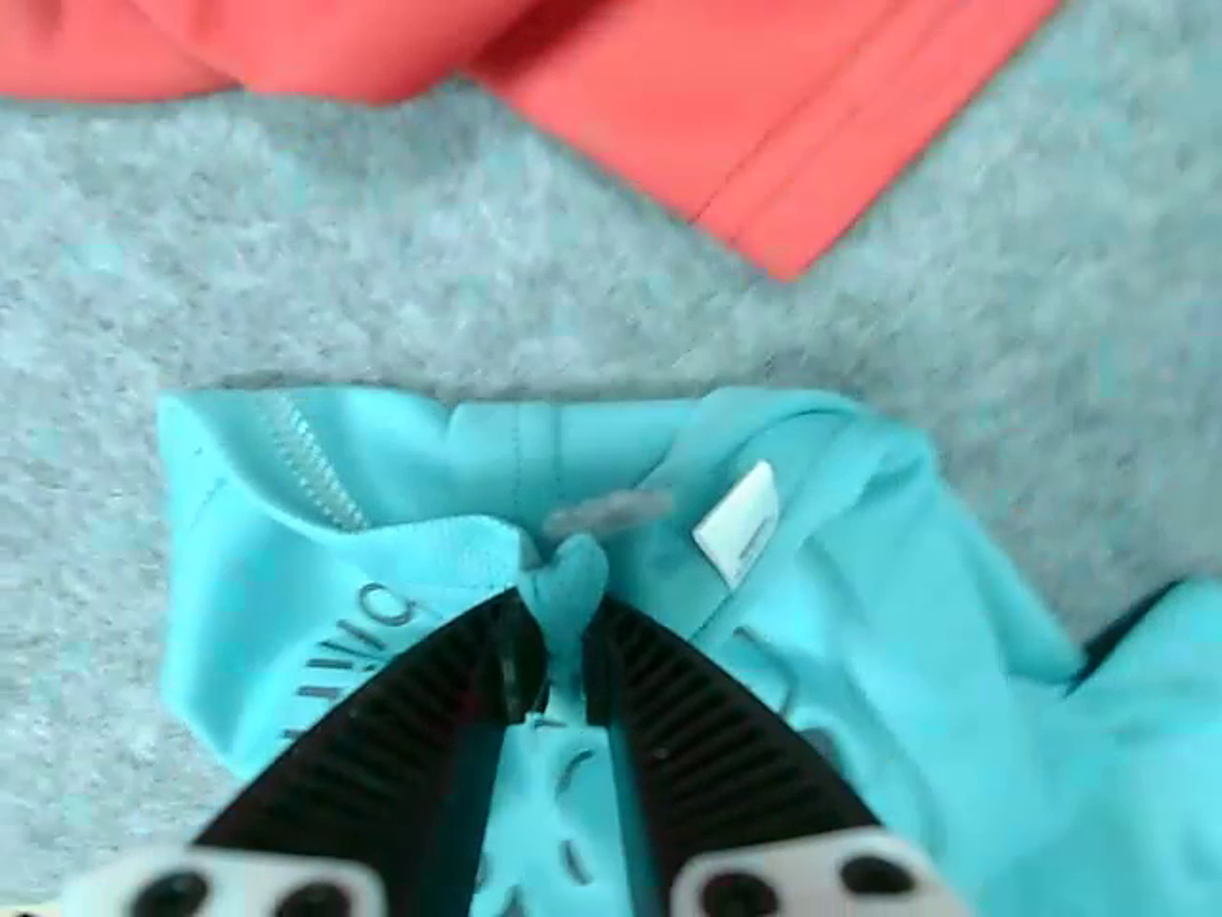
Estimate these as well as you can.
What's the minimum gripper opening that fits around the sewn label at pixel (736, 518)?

1.1 centimeters.

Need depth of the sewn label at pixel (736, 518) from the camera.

14.4 centimeters.

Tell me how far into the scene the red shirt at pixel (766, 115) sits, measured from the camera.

13.1 centimeters.

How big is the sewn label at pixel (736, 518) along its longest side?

1.6 centimeters.

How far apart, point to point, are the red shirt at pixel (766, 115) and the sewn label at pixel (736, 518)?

6.3 centimeters.

